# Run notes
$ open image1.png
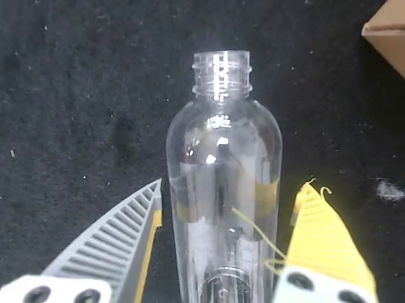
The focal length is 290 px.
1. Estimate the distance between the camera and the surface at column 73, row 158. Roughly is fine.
13 centimetres
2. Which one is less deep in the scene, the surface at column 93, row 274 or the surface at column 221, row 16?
The surface at column 93, row 274
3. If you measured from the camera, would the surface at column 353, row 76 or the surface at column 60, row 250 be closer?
The surface at column 353, row 76
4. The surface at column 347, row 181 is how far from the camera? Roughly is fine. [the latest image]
13 centimetres
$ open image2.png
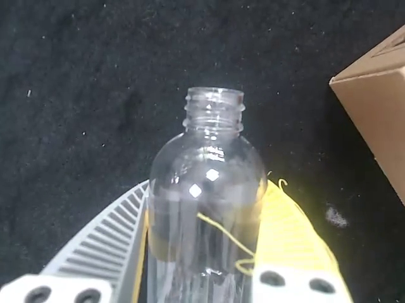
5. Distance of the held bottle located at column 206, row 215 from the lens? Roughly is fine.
9 centimetres
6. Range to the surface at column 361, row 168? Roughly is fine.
16 centimetres
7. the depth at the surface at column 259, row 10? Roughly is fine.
15 centimetres
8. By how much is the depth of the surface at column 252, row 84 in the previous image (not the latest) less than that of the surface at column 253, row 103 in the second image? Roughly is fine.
3 centimetres
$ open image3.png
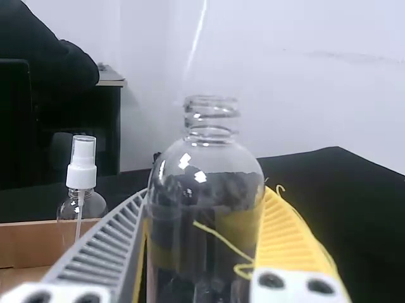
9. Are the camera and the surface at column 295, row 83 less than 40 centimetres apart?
No
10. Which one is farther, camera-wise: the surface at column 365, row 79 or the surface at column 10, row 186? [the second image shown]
The surface at column 10, row 186
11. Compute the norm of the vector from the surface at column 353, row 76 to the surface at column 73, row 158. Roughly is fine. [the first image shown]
13 centimetres
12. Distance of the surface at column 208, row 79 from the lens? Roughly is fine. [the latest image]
124 centimetres
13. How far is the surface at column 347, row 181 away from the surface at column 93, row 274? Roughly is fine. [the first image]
11 centimetres
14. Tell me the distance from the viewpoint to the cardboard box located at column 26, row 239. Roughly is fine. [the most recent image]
27 centimetres
